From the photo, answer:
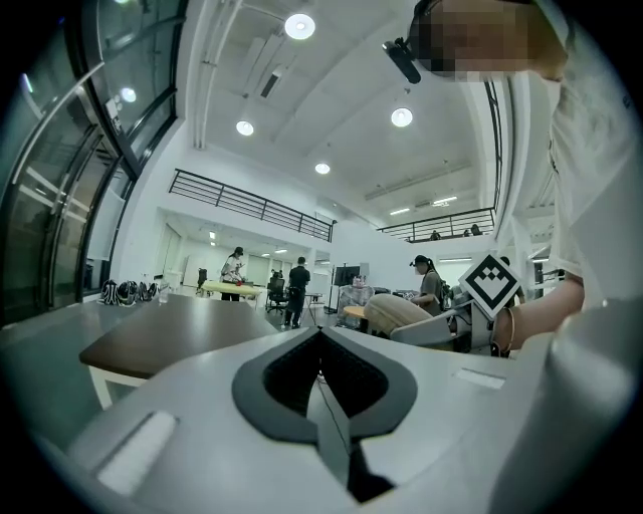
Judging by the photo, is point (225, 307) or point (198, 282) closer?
point (225, 307)

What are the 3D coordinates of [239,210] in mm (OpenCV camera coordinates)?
(-2620, -1411, 4366)

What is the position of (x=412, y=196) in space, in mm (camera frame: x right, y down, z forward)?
(4526, -2945, 6703)

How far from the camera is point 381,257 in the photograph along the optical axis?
4.394 meters

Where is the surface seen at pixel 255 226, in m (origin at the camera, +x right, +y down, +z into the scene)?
(-2.141, -0.913, 4.607)

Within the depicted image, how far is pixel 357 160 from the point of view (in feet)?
17.463

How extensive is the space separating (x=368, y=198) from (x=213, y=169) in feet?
22.453

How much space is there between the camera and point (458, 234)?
405.4 cm

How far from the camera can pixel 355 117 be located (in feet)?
11.967

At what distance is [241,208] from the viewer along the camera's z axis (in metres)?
4.367

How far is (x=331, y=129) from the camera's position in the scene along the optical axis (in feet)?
13.641

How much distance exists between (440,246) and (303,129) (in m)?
5.868

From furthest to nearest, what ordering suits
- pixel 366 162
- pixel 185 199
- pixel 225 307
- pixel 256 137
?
pixel 366 162 > pixel 256 137 > pixel 185 199 > pixel 225 307

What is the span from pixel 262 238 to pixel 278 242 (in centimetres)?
60.9

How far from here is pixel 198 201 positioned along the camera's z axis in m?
3.488

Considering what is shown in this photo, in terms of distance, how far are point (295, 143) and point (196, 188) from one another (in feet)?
12.167

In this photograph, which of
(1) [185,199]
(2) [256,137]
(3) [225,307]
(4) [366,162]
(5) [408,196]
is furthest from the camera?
(5) [408,196]

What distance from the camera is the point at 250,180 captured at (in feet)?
15.153

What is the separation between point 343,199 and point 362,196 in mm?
1290

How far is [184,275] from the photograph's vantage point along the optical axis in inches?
227.13

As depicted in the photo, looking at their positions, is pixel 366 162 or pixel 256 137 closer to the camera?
pixel 256 137

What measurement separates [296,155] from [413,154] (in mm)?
4450
